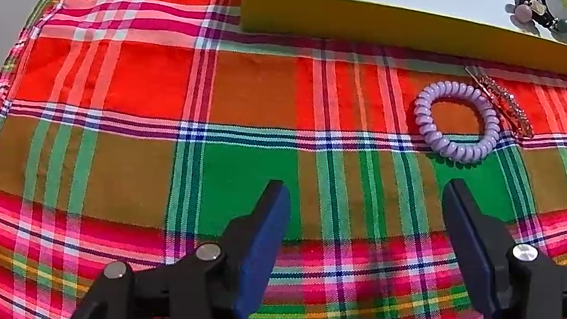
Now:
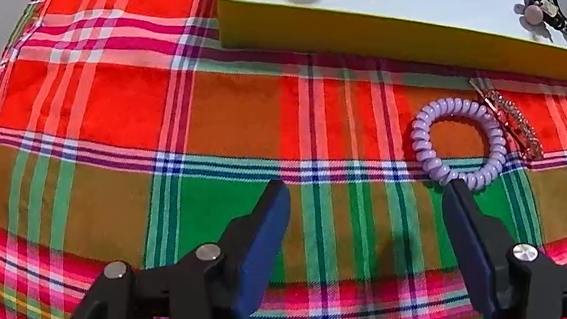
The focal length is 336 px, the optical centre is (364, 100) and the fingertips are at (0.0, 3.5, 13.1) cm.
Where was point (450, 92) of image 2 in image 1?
[448, 76]
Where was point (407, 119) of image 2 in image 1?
[410, 98]
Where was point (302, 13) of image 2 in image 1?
[319, 0]
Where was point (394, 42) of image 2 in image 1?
[399, 31]
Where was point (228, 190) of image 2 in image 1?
[249, 155]
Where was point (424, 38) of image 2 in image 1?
[425, 28]
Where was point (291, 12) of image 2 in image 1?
out of view
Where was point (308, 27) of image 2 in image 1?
[323, 14]
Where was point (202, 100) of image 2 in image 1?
[224, 76]
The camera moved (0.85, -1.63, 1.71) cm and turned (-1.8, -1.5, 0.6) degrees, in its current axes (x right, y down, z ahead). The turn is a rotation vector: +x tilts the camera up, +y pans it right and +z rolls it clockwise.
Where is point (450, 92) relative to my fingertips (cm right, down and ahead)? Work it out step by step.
Match in image 1: (448, 76)
Lens distortion: small
With the camera's turn undone = (448, 76) rotated by (1.8, 1.5, -0.6) degrees = (457, 64)
Parallax in y = 64 − 92 = -28 px
Pixels from centre = 64 − 100 = -36 px
Depth = (focal length × move down − pixels from centre × move ahead) / parallax = (336 × (-1.63) − (-36) × 1.71) / (-28) = (-547.68 − (-61.56)) / (-28) = -486.12 / (-28) = 17.4 cm
Right of the camera = (x − centre x) × depth / focal length = (450 − 364) × 17.4 / 336 = 4.5 cm
Down from the camera = (y − centre y) × depth / focal length = (92 − 100) × 17.4 / 336 = -0.4 cm
Offset = (right, down, depth) − fingertips = (4.5, -0.4, 17.4) − (0.0, 3.5, 13.1) = (4.5, -3.9, 4.3) cm
Between the fingers? no
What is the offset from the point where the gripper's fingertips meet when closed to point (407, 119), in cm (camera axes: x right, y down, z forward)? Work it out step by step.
Match in image 1: (410, 98)
Lens distortion: small
With the camera's turn undone = (410, 98) rotated by (1.8, 1.5, -0.6) degrees = (419, 87)
Parallax in y = 87 − 119 = -32 px
Pixels from centre = 87 − 100 = -13 px
Depth = (focal length × move down − pixels from centre × move ahead) / parallax = (336 × (-1.63) − (-13) × 1.71) / (-32) = (-547.68 − (-22.23)) / (-32) = -525.45 / (-32) = 16.4 cm
Right of the camera = (x − centre x) × depth / focal length = (407 − 364) × 16.4 / 336 = 2.1 cm
Down from the camera = (y − centre y) × depth / focal length = (119 − 100) × 16.4 / 336 = 0.9 cm
Offset = (right, down, depth) − fingertips = (2.1, 0.9, 16.4) − (0.0, 3.5, 13.1) = (2.1, -2.6, 3.3) cm
Between the fingers? no
